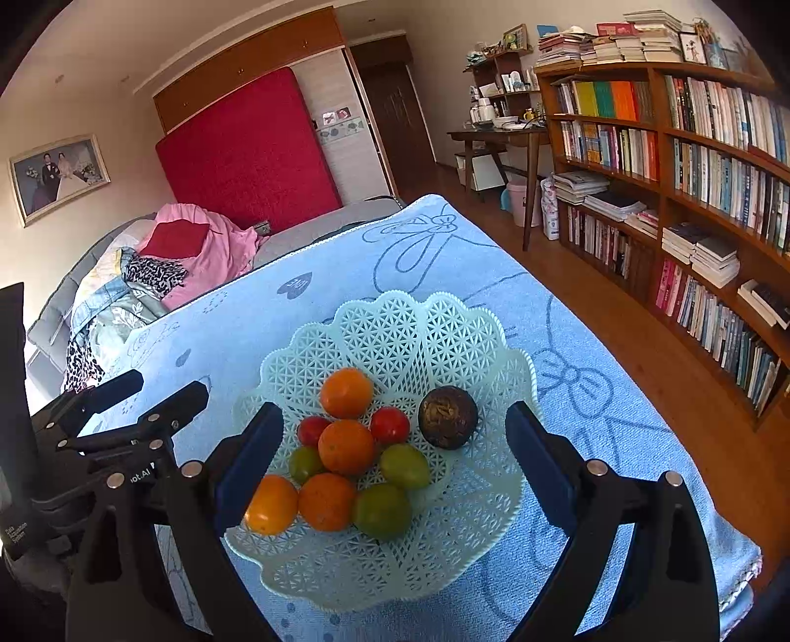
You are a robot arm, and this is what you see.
**Does a 80 mm opening suffice to grasp the dark brown round fruit across its width?
(1) Yes
(2) No**
1

**camera to the dark brown round fruit distance pls
(1) 261 mm
(2) 171 mm**
2

**Would you say the pale green lattice basket or the desk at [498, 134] is farther from the camera?
(1) the pale green lattice basket
(2) the desk**
2

